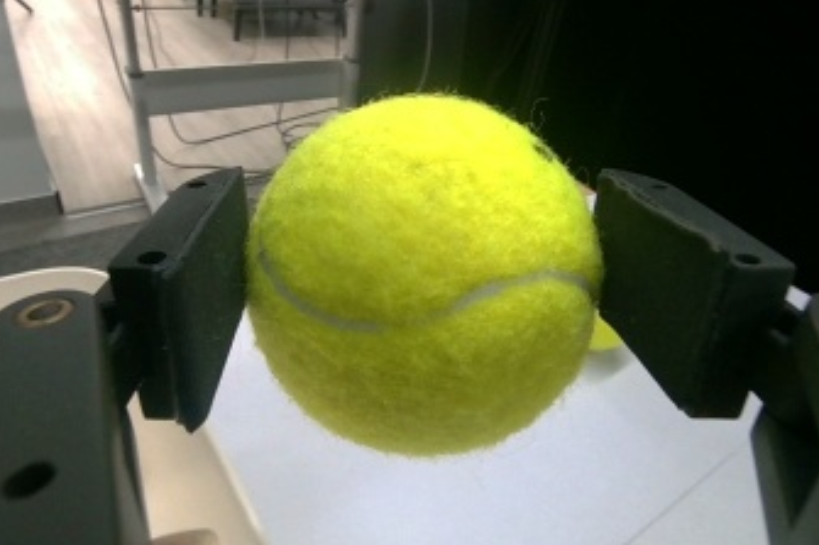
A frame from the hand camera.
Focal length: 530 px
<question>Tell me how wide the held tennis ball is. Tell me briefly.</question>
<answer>67 millimeters</answer>
